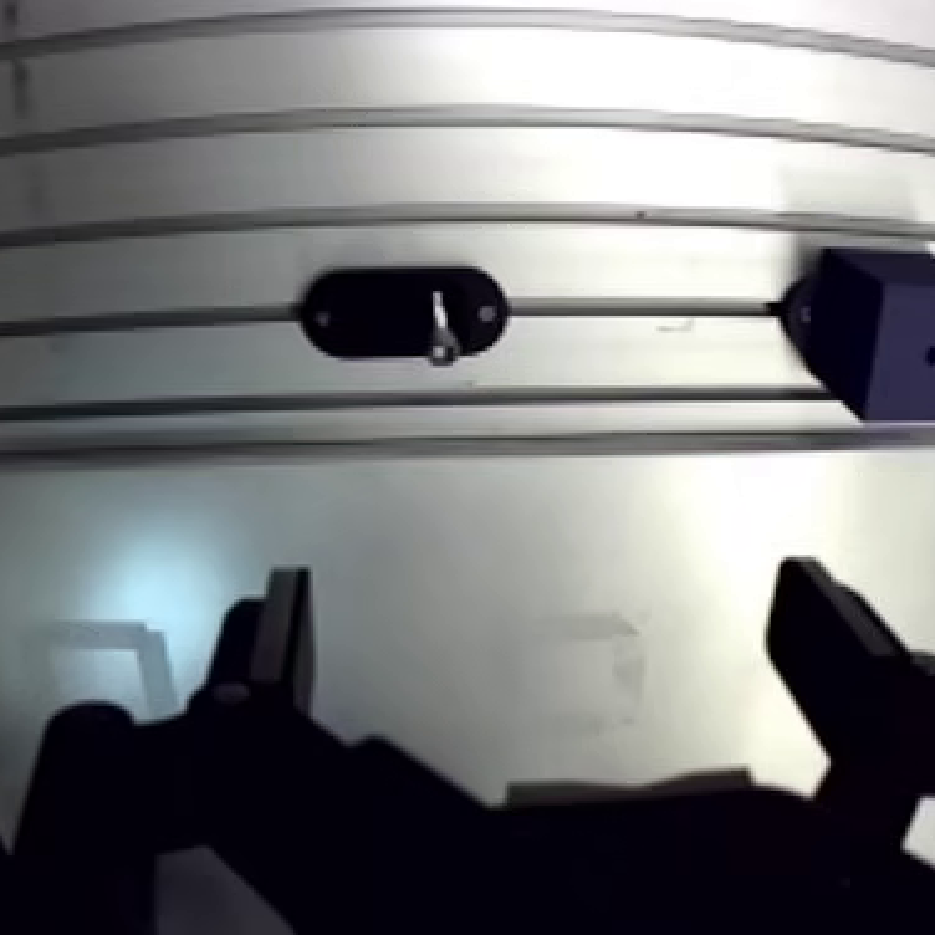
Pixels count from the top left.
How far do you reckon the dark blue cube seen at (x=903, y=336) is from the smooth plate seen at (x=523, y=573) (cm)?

It's about 25.4 cm.

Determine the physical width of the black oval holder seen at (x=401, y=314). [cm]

Probably around 4.5 cm.

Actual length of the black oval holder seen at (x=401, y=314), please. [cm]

Around 10.7 cm, longest side.

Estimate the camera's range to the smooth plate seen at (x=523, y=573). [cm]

About 55.1 cm.

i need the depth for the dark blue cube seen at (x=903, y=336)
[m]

I'd estimate 0.420 m.

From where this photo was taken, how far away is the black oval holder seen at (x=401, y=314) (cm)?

Roughly 47.2 cm.

